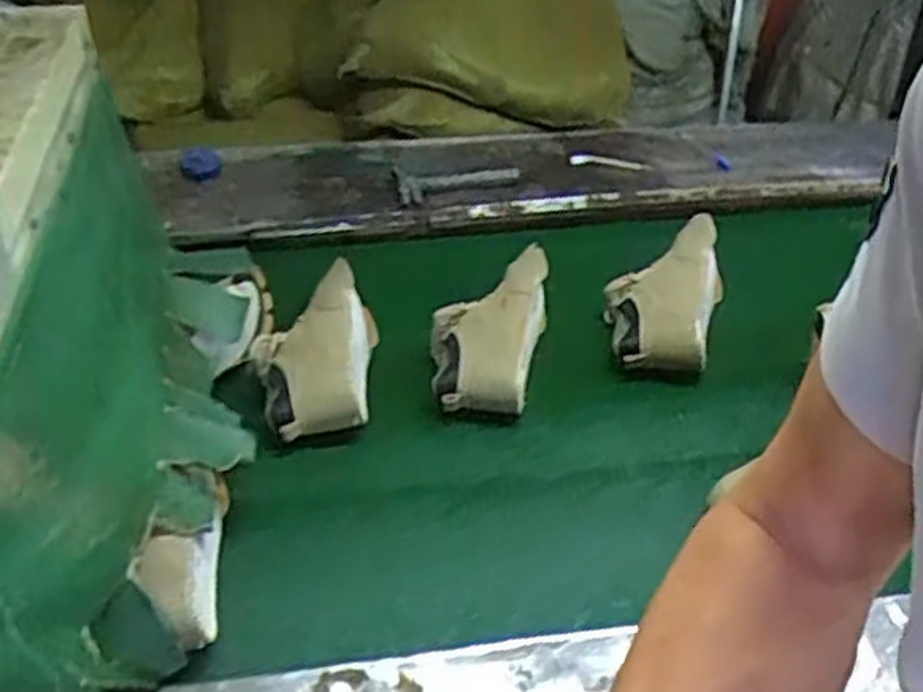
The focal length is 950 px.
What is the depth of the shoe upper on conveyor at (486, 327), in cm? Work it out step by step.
Edge pixels: (528, 245), (520, 415)
Physical size ≈ 22.2 cm
Apparent size = √((528 - 520)² + (415 - 245)²) = 170 px
Distance from the camera = focal length · physical size / apparent size = 950 · 22.2 / 170 = 124.1 cm
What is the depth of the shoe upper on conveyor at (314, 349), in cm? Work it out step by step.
Edge pixels: (337, 257), (337, 431)
Physical size ≈ 22.3 cm
Apparent size = 431 - 257 = 174 px
Distance from the camera = focal length · physical size / apparent size = 950 · 22.3 / 174 = 121.8 cm
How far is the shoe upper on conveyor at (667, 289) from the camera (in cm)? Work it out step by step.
Edge pixels: (697, 214), (697, 372)
Physical size ≈ 21.8 cm
Apparent size = 372 - 214 = 158 px
Distance from the camera = focal length · physical size / apparent size = 950 · 21.8 / 158 = 131.1 cm
